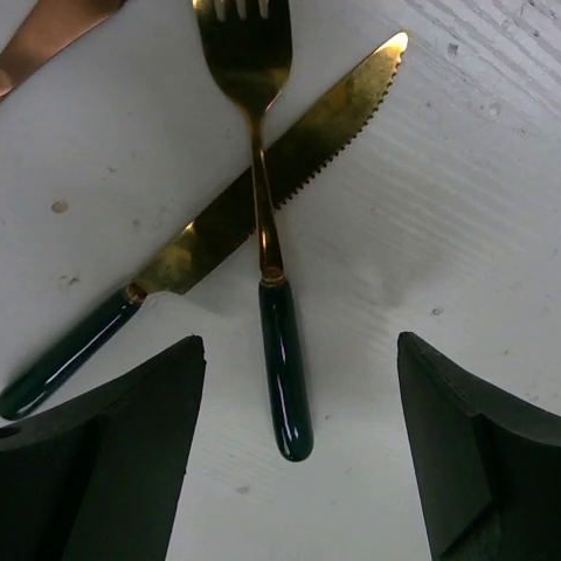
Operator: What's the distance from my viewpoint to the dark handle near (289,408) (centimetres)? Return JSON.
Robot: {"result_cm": 17.1}
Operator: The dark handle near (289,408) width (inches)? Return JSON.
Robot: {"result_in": 0.5}
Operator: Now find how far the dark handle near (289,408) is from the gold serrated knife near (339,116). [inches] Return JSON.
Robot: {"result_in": 4.1}
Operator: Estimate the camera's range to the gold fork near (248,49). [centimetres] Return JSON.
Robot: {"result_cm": 11.8}
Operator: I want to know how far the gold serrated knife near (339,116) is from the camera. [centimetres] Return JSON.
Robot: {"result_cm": 12.7}
